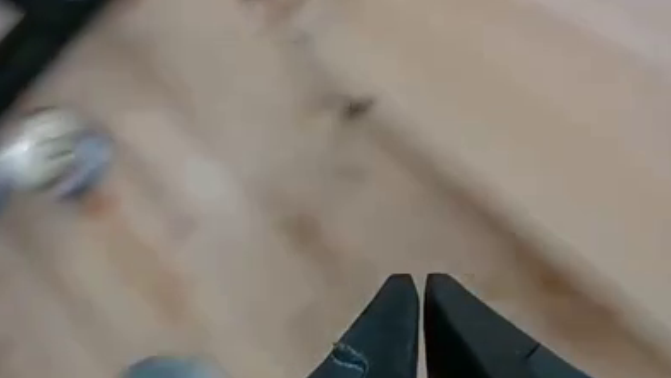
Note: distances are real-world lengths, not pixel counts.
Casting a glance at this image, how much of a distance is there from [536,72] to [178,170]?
1.186ft

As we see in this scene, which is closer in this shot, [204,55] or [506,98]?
[506,98]

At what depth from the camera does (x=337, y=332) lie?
44.1 centimetres

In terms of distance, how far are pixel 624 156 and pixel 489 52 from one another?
9.2 cm

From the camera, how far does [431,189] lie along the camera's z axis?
44.9cm

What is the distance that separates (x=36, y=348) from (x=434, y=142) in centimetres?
44.8

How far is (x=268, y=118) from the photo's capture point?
1.721 feet

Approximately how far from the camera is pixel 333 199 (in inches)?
18.78

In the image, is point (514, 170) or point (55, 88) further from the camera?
point (55, 88)

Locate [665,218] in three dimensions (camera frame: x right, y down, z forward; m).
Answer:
(0.154, 0.014, 0.249)

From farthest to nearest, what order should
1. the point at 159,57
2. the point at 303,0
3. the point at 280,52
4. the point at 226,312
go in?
the point at 159,57, the point at 280,52, the point at 226,312, the point at 303,0

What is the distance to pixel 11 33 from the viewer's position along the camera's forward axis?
67.0cm

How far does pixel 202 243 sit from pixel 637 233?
36.8 centimetres

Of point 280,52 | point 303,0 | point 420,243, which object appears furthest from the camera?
point 280,52

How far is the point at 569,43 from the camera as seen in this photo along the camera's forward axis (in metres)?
0.29

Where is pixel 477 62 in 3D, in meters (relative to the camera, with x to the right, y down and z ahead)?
(0.079, -0.070, 0.306)

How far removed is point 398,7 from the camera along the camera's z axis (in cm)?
33.6

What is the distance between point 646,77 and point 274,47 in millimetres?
360

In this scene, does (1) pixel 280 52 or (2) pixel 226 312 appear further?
(1) pixel 280 52

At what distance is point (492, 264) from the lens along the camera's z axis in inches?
16.31

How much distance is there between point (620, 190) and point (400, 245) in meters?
0.21

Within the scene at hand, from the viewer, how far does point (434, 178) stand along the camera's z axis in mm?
450

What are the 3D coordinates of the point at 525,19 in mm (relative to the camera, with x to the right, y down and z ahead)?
(105, -93, 303)
